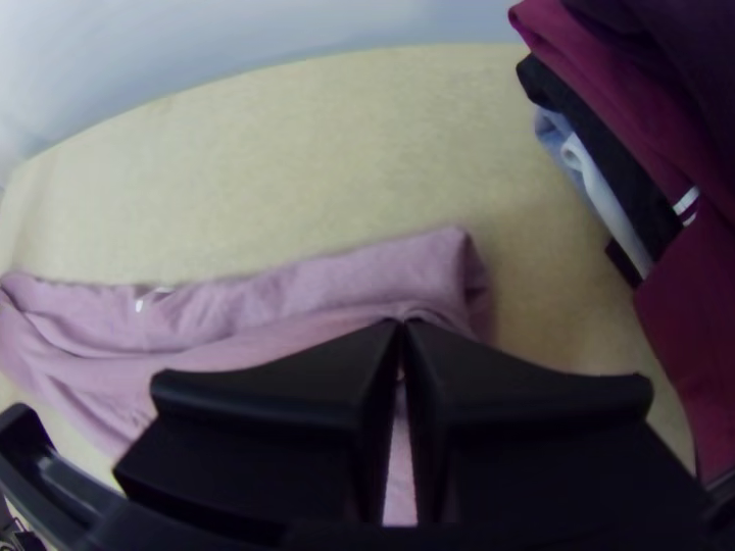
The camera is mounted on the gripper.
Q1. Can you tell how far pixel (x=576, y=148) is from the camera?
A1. From the viewpoint of this photo, pixel (x=576, y=148) is 0.094 meters away.

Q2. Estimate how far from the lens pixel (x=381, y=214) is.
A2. Pixel (x=381, y=214) has a depth from the camera of 0.171 meters.

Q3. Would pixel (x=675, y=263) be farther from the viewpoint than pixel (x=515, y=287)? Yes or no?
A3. No

